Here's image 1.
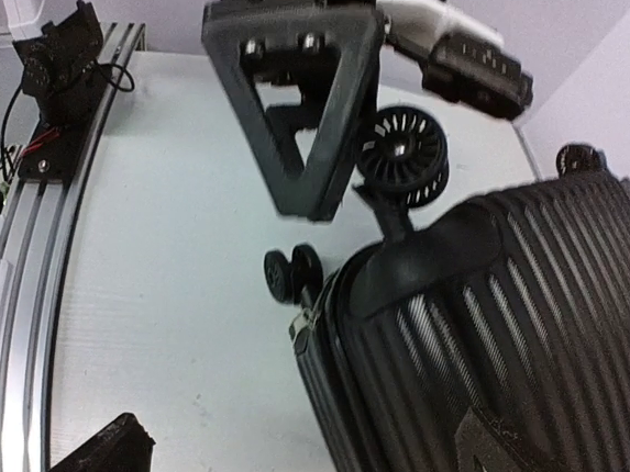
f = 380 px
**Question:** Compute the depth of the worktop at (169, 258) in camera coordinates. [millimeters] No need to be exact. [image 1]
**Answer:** 360mm.

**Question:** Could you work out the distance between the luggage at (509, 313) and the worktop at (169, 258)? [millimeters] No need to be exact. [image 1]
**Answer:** 308mm.

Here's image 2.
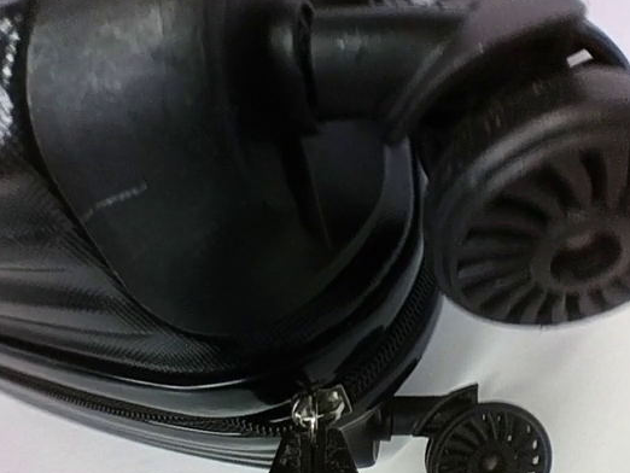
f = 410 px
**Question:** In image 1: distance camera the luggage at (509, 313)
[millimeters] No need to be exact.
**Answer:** 172mm.

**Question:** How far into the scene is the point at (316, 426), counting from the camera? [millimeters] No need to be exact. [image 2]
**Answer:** 89mm.

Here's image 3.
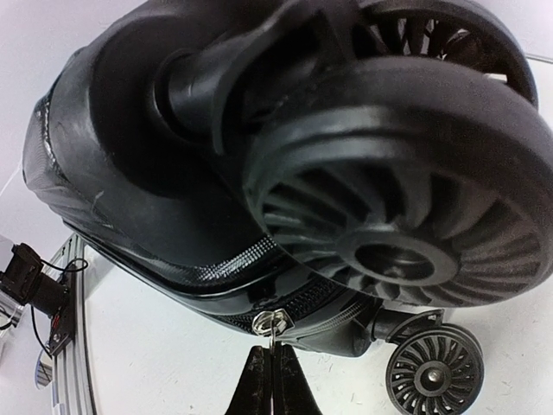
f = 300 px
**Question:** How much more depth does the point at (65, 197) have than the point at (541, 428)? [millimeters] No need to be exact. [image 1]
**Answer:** 194mm.

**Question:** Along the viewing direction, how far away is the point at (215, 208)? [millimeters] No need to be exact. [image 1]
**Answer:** 400mm.

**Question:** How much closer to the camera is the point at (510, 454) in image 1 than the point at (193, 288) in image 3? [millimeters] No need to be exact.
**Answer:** 24mm.

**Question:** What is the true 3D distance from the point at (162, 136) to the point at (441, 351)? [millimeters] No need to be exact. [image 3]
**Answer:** 168mm.

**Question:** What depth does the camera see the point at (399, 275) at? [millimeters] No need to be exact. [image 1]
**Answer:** 184mm.

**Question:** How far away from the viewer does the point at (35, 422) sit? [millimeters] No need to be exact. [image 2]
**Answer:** 229mm.

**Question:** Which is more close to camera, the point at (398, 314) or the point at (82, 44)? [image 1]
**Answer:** The point at (398, 314).

